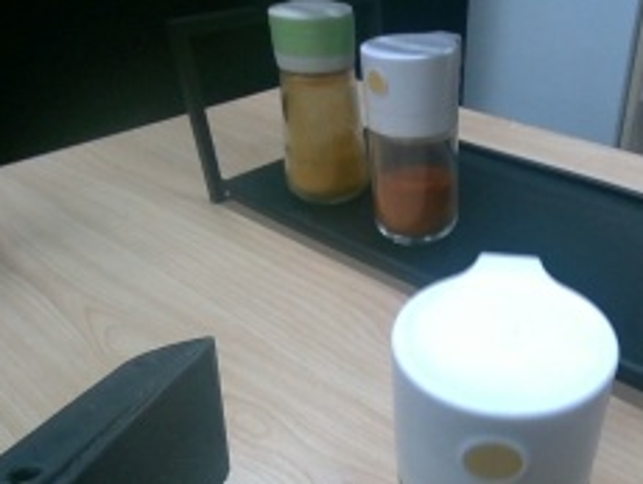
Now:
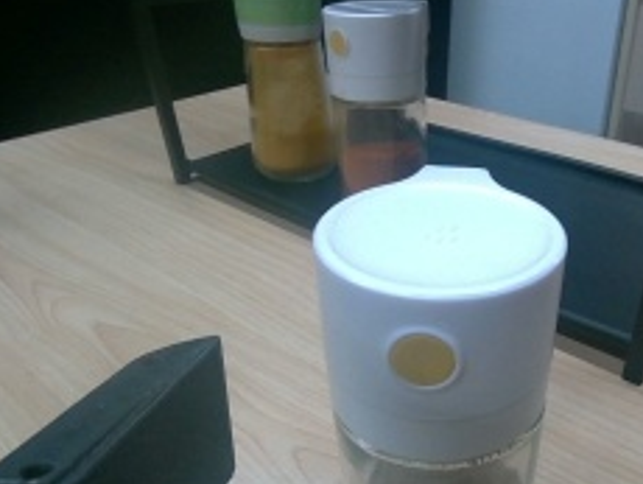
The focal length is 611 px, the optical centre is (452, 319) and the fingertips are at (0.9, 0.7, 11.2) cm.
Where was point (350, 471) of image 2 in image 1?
out of view
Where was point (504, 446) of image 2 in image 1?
out of view
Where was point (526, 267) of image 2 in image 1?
[587, 379]
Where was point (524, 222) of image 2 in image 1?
[581, 326]
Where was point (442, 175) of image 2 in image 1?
[497, 266]
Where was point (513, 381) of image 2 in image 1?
[568, 475]
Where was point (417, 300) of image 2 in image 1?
[494, 417]
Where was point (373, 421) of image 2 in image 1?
out of view
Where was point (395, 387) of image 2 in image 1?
[466, 480]
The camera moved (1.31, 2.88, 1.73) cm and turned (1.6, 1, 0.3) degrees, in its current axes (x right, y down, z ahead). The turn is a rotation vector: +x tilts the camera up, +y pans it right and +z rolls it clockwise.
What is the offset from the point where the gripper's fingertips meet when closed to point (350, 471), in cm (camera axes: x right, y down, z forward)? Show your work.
In image 1: out of view, so can't triangulate
Depth by eye: about 16.0 cm
Right of the camera = (x - centre x) * depth / focal length = (350 - 452) * 16.0 / 611 = -2.7 cm
Down from the camera = (y - centre y) * depth / focal length = (471 - 319) * 16.0 / 611 = 4.0 cm
Offset = (right, down, depth) - fingertips = (-2.7, 4.0, 16.0) - (0.9, 0.7, 11.2) = (-3.6, 3.3, 4.8) cm
Between the fingers? no
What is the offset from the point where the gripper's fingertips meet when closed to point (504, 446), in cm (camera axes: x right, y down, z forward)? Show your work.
In image 1: out of view, so can't triangulate
Depth by eye: about 14.5 cm
Right of the camera = (x - centre x) * depth / focal length = (504 - 452) * 14.5 / 611 = 1.2 cm
Down from the camera = (y - centre y) * depth / focal length = (446 - 319) * 14.5 / 611 = 3.0 cm
Offset = (right, down, depth) - fingertips = (1.2, 3.0, 14.5) - (0.9, 0.7, 11.2) = (0.3, 2.3, 3.3) cm
Between the fingers? no
